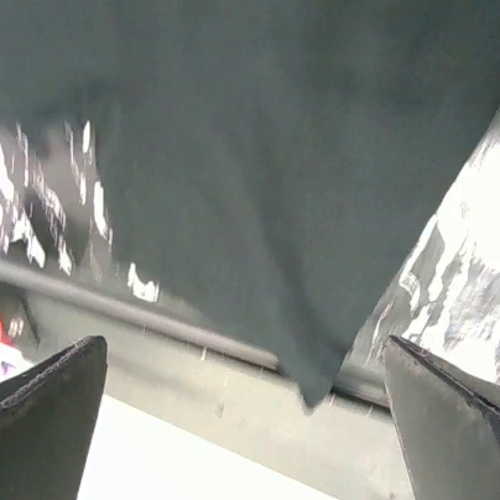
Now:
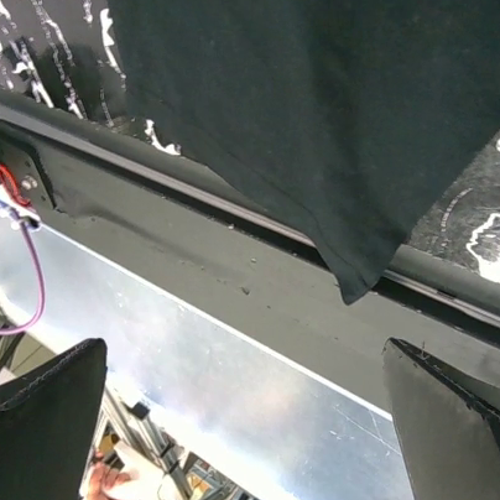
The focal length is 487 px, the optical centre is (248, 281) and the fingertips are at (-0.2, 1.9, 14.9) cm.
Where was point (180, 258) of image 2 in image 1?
[158, 386]
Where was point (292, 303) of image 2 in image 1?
[262, 417]
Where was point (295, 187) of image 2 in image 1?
[257, 314]
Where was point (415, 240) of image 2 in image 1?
[356, 350]
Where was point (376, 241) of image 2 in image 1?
[326, 352]
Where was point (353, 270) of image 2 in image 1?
[312, 375]
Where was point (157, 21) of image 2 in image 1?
[141, 194]
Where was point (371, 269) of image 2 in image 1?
[325, 375]
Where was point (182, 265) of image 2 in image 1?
[161, 392]
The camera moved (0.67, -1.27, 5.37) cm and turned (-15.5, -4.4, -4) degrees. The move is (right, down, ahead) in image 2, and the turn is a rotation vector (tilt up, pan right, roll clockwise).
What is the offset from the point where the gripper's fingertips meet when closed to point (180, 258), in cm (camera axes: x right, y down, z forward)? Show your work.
In image 1: (158, 386)
Lens distortion: small, but the point shifts too little to triangulate reliably
Depth ~ 40.3 cm
Right of the camera = (x - centre x) * depth / focal length = (180 - 248) * 40.3 / 487 = -5.6 cm
Down from the camera = (y - centre y) * depth / focal length = (258 - 281) * 40.3 / 487 = -1.9 cm
Offset = (right, down, depth) - fingertips = (-5.6, -1.9, 40.3) - (-0.2, 1.9, 14.9) = (-5.4, -3.8, 25.4) cm
Between the fingers? no
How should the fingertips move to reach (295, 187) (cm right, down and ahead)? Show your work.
In image 1: (257, 314)
Lens distortion: small
Corrected for the turn = (257, 314) rotated by (15.5, 4.4, 4) degrees = (298, 183)
Parallax in y = 183 - 187 = -4 px, too small to triangulate
Depth ~ 27.2 cm
Right of the camera = (x - centre x) * depth / focal length = (295 - 248) * 27.2 / 487 = 2.6 cm
Down from the camera = (y - centre y) * depth / focal length = (187 - 281) * 27.2 / 487 = -5.3 cm
Offset = (right, down, depth) - fingertips = (2.6, -5.3, 27.2) - (-0.2, 1.9, 14.9) = (2.8, -7.2, 12.3) cm
Between the fingers? no
